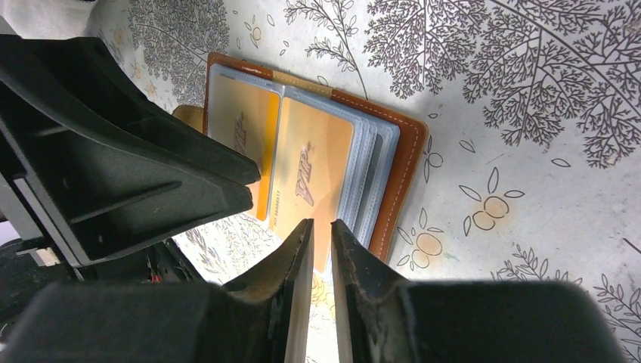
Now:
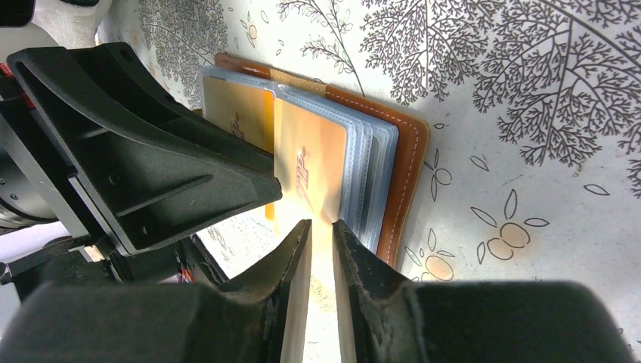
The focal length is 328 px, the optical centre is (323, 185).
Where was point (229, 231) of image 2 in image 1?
[211, 230]
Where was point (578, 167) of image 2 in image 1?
[547, 145]
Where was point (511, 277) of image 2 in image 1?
[493, 245]
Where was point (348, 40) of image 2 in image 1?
[353, 42]
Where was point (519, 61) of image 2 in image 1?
[501, 61]
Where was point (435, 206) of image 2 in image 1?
[427, 187]
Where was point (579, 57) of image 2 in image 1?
[547, 57]
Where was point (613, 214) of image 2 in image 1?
[573, 182]
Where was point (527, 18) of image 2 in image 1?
[507, 27]
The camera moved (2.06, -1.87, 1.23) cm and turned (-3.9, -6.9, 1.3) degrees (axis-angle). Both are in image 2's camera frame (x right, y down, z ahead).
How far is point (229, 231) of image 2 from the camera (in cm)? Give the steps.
In image 1: (211, 230)
Lens distortion: small
With the camera's turn undone = (211, 230) rotated by (3.9, 6.9, -1.3) degrees = (255, 208)
Disparity in x = 255 − 229 = 26 px
Pixels from centre = 255 − 323 = -68 px
Depth = (focal length × move right − pixels from centre × move ahead) ÷ disparity = (328 × 2.06 − (-68) × 1.23) ÷ 26 = (675.68 − (-83.64)) ÷ 26 = 759.32 ÷ 26 = 29.2 cm
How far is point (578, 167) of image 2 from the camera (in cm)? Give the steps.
In image 1: (547, 145)
Lens distortion: small
With the camera's turn undone = (547, 145) rotated by (3.9, 6.9, -1.3) degrees = (612, 111)
Disparity in y = 111 − 167 = -56 px
Pixels from centre = 111 − 185 = -74 px
Depth = (focal length × move down − pixels from centre × move ahead) ÷ disparity = (328 × (-1.87) − (-74) × 1.23) ÷ (-56) = (-613.36 − (-91.02)) ÷ (-56) = -522.34 ÷ (-56) = 9.3 cm
